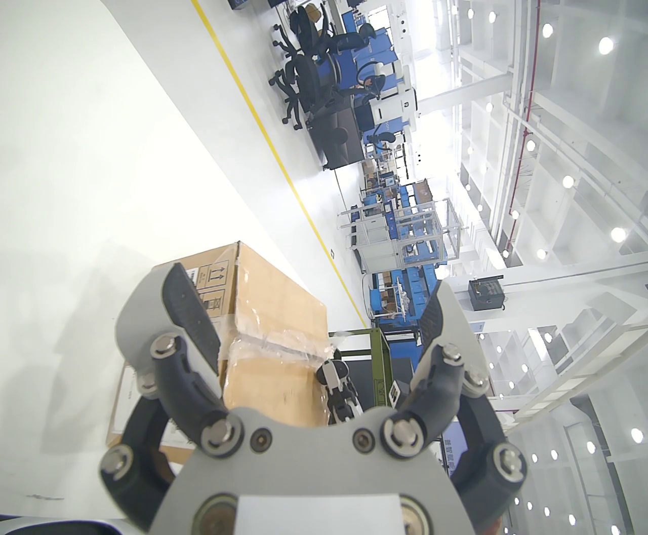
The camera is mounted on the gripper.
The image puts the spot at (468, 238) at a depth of 5.91 meters.
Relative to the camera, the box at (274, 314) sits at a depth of 0.34 meters.
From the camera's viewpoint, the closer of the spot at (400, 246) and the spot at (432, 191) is the spot at (400, 246).
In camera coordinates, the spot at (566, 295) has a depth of 4.26 meters.
